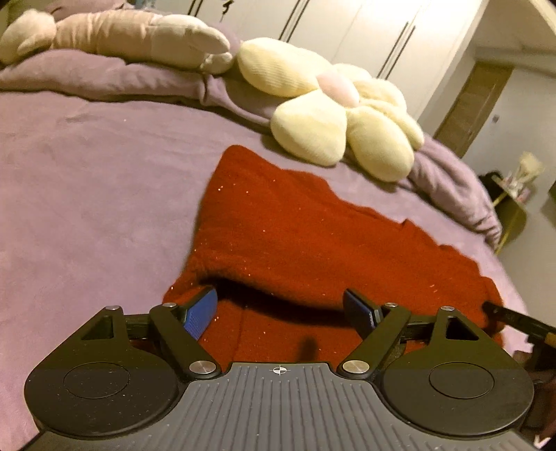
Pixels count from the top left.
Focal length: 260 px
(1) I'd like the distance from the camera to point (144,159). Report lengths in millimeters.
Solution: Approx. 290 mm
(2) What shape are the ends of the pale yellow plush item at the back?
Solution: They are rounded and puffy.
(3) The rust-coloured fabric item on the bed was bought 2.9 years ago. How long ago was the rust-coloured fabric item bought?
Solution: 2.9 years ago
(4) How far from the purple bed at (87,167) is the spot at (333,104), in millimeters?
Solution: Approx. 482 mm
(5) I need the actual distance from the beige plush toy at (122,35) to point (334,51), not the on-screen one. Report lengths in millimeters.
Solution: Approx. 1700 mm
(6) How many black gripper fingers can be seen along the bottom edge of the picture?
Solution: Two
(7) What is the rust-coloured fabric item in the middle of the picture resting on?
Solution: Bed
